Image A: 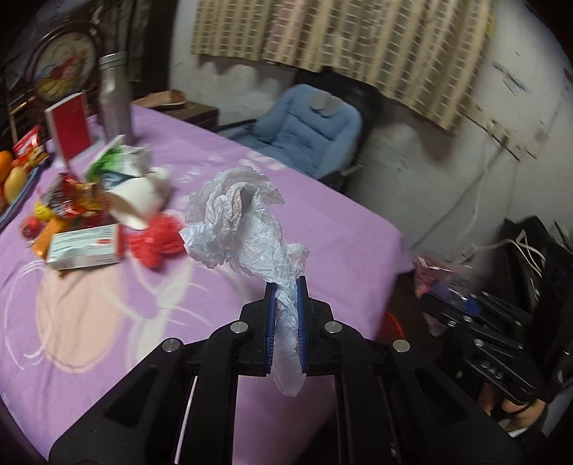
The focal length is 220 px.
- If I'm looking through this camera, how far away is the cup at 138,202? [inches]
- 8.4 in
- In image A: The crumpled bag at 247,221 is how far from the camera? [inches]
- 4.3 in
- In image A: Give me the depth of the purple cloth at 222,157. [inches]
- 13.7 in
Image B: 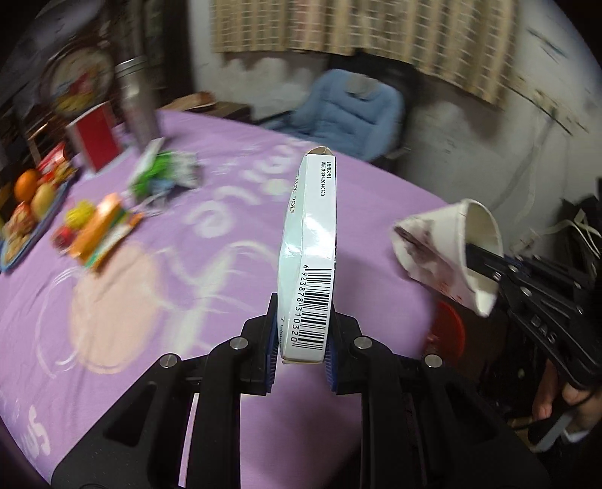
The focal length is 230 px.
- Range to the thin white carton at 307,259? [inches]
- 3.6 in
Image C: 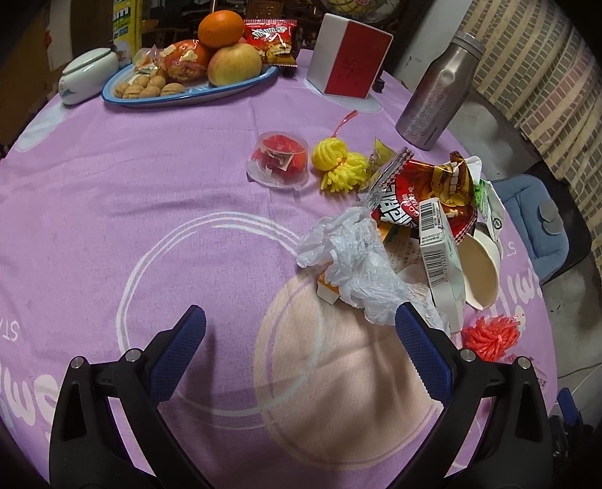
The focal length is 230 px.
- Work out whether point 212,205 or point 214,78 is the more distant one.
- point 214,78
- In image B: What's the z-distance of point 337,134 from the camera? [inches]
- 33.0 in
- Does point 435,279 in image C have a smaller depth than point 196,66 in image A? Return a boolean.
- true
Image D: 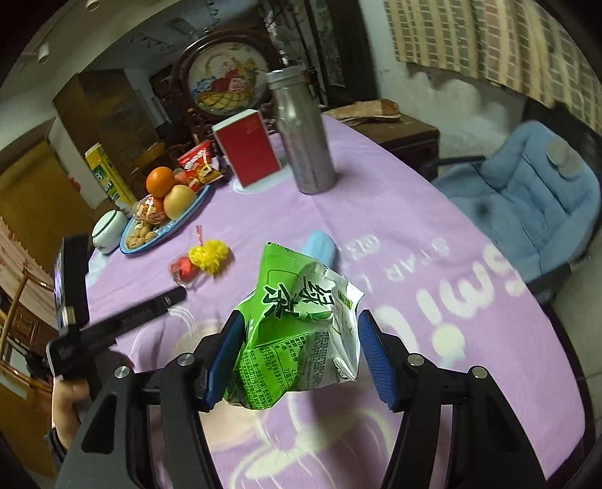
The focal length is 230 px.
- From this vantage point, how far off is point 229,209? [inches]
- 16.9 in
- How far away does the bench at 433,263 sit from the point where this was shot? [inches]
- 8.9 in
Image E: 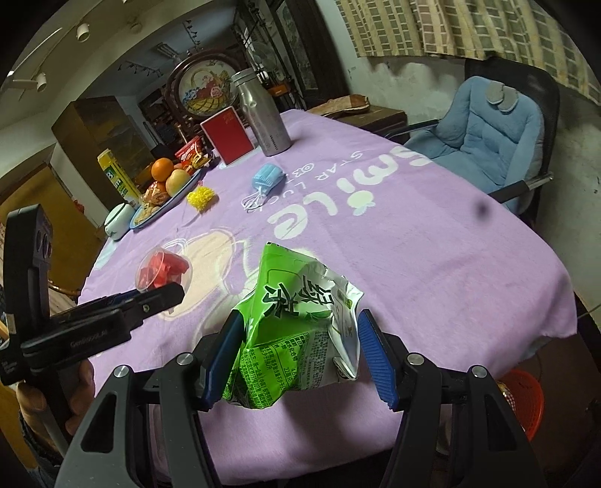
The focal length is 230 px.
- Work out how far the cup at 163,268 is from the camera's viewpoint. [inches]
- 6.7 in
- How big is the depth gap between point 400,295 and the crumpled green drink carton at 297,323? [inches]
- 2.8 in
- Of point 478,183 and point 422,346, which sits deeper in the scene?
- point 478,183
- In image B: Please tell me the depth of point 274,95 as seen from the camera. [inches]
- 44.4 in
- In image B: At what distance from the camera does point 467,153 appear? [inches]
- 29.5 in
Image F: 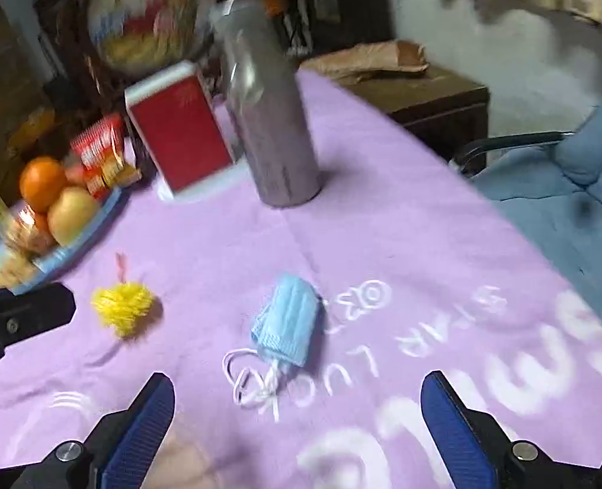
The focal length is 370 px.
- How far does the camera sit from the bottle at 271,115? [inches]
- 12.4 in
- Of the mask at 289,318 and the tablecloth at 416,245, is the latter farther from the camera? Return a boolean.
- true
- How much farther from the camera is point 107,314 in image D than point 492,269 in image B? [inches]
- 9.0 in
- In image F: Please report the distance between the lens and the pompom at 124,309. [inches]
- 11.3 in
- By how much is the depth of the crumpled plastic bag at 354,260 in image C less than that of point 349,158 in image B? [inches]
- 7.9 in
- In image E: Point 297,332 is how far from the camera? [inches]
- 3.7 in
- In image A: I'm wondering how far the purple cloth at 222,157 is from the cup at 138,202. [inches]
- 6.9 in
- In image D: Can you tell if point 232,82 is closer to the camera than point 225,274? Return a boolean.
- false
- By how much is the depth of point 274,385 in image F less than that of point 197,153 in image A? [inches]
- 4.4 in
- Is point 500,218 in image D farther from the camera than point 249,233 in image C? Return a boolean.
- true
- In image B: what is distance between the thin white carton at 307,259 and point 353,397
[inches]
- 4.8 in
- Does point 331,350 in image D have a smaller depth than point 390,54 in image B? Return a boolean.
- true
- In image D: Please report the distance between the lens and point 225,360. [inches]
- 3.0 in
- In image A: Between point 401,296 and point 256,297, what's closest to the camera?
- point 256,297
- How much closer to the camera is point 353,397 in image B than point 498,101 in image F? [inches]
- 37.5 in
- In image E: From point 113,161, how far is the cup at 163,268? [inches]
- 29.5 in
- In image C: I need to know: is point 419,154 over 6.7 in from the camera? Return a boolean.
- true
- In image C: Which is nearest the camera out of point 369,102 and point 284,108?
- point 284,108
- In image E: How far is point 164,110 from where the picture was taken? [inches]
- 136.8 in
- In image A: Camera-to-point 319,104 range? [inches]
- 27.9 in
